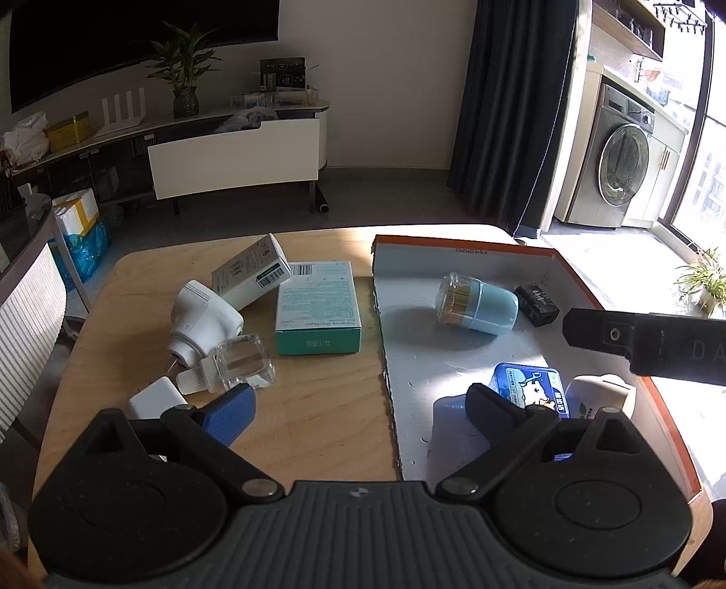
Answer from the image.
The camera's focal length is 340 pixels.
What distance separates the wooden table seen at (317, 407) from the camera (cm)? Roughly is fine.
24 centimetres
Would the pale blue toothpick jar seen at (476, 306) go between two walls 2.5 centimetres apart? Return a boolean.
false
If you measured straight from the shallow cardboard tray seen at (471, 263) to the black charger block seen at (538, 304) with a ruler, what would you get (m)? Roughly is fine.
0.09 metres
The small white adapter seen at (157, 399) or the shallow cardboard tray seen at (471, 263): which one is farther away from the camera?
the shallow cardboard tray
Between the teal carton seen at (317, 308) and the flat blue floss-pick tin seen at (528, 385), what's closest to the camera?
the flat blue floss-pick tin
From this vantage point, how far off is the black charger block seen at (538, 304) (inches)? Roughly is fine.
12 inches
